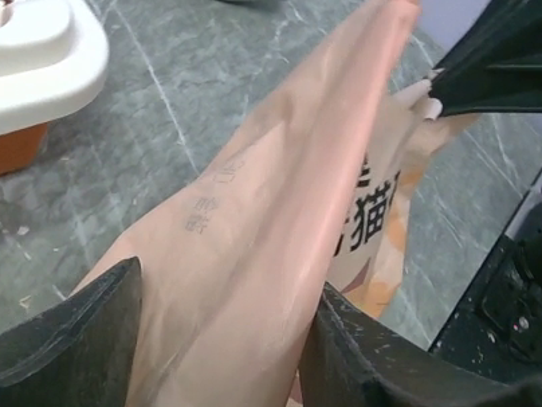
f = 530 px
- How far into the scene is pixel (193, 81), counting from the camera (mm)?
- 477 mm
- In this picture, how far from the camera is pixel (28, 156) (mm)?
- 340 mm
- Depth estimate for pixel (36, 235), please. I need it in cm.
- 33.2 cm
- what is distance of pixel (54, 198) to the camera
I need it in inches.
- 13.9 in
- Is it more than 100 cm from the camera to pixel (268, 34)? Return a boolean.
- false
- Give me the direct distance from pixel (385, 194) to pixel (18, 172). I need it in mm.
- 255 mm
